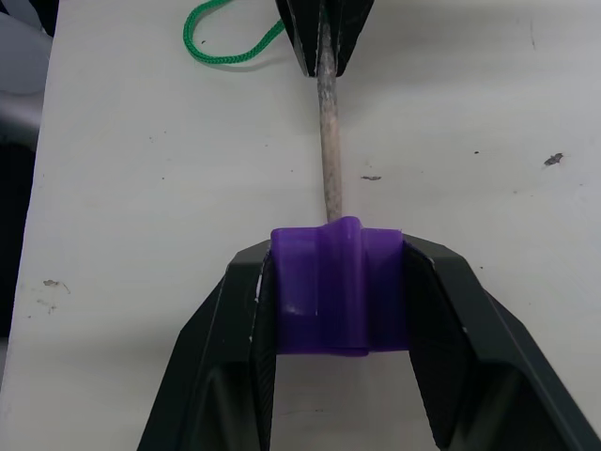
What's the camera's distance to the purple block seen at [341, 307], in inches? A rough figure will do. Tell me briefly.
The z-distance from the camera to the purple block seen at [341, 307] is 3 inches.

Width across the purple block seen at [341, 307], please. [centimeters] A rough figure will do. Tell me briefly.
Edge to edge, the purple block seen at [341, 307] spans 3 centimeters.

